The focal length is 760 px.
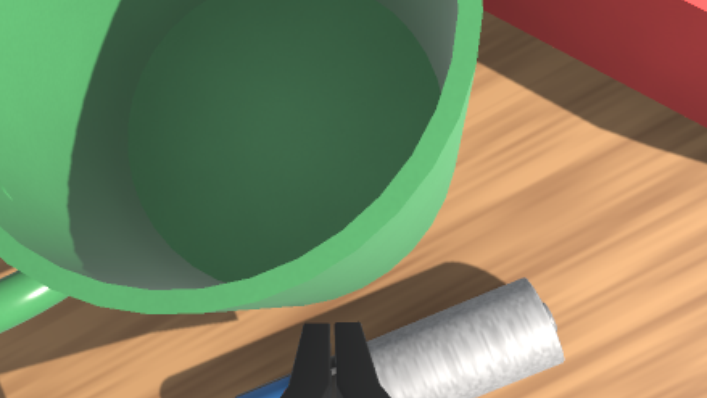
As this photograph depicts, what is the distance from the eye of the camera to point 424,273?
16.8 centimetres

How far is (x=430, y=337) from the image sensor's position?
15.0 cm

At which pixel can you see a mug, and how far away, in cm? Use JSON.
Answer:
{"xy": [173, 110], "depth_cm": 17.4}

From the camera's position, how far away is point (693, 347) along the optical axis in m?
0.16

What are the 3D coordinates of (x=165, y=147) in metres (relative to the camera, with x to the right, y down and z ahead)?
(-0.043, -0.012, 0.173)

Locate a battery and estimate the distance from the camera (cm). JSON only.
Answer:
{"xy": [442, 358], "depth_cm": 14.8}

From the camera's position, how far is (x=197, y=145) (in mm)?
172

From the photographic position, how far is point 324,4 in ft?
0.57

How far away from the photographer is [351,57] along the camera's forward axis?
0.17 meters

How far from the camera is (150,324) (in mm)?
172

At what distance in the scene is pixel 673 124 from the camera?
0.17 meters

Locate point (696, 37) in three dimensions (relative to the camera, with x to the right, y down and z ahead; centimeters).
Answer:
(5.8, -2.7, 13.3)
